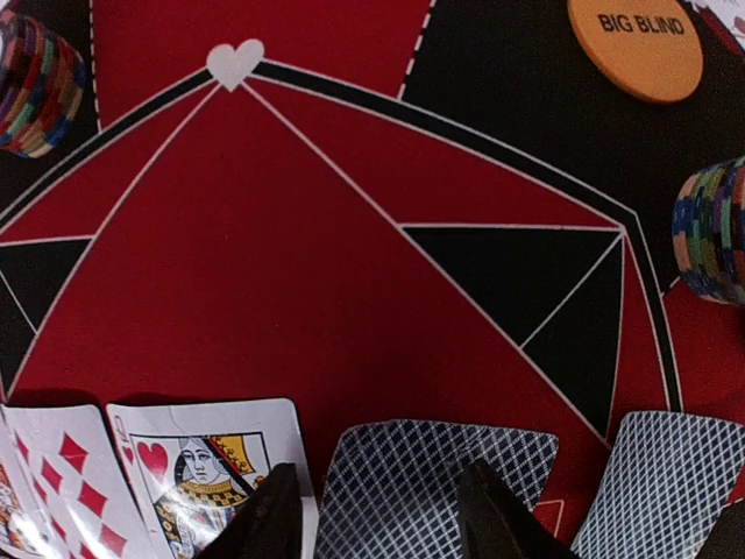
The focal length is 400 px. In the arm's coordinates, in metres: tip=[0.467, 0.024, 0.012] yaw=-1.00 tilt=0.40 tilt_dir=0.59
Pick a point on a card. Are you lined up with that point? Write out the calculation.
Card: at (194, 460)
Spot straight below the gripper: (379, 478)
Gap right in the picture: about -0.051 m
Gap up in the picture: about 0.004 m
Picture right, in the arm's axes = (cos(yaw), sin(yaw)) = (cos(-1.00), sin(-1.00)) = (0.540, -0.841)
Picture up, in the arm's axes = (-sin(yaw), cos(yaw)) = (0.841, 0.540)
Move = gap right * picture right + gap up * picture up = -0.051 * (0.540, -0.841) + 0.004 * (0.841, 0.540) = (-0.024, 0.045) m
Target = tip + move = (0.467, 0.024) + (-0.024, 0.045) = (0.443, 0.069) m
Distance to move = sqrt((-0.024)^2 + 0.045^2) = 0.051 m
Lined up (within 0.02 m)? 0.051 >= 0.02, so no
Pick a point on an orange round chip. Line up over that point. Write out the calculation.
Orange round chip: at (643, 43)
Spot straight below the gripper: (379, 478)
Gap right in the picture: about 0.080 m
Gap up in the picture: about 0.120 m
Picture right, in the arm's axes = (cos(yaw), sin(yaw)) = (cos(-1.00), sin(-1.00)) = (0.540, -0.841)
Picture up, in the arm's axes = (-sin(yaw), cos(yaw)) = (0.841, 0.540)
Move = gap right * picture right + gap up * picture up = 0.080 * (0.540, -0.841) + 0.120 * (0.841, 0.540) = (0.144, -0.002) m
Target = tip + move = (0.467, 0.024) + (0.144, -0.002) = (0.611, 0.022) m
Distance to move = sqrt(0.144^2 + (-0.002)^2) = 0.144 m
Already lined up (within 0.02 m)? 0.144 >= 0.02, so no
